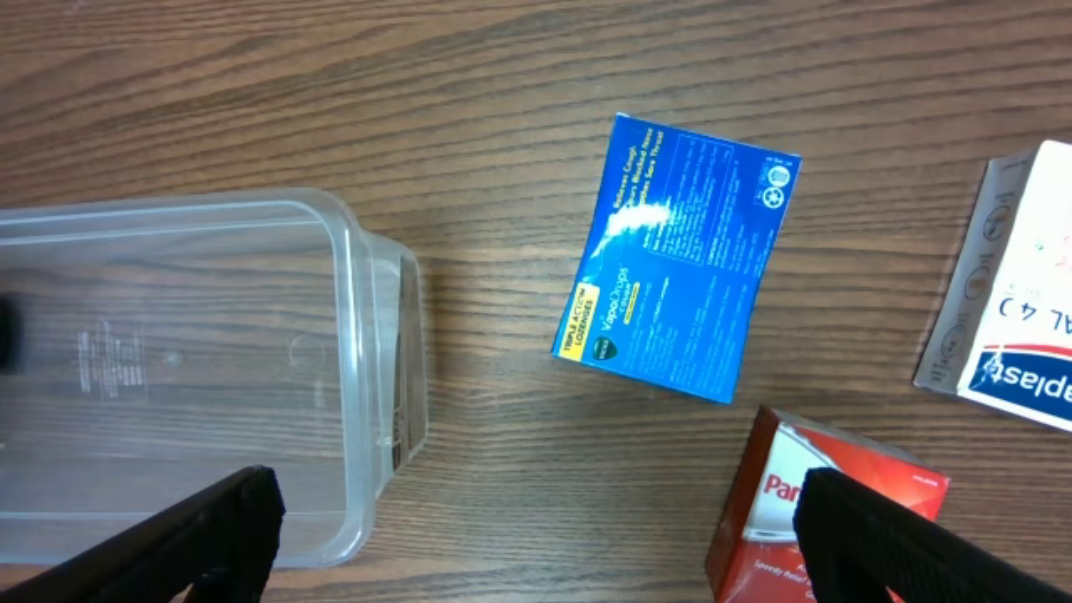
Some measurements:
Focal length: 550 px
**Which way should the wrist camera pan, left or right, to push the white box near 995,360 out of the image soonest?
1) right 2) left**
2

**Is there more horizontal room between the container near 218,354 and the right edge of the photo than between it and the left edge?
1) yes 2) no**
1

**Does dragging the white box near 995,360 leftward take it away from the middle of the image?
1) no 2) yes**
1

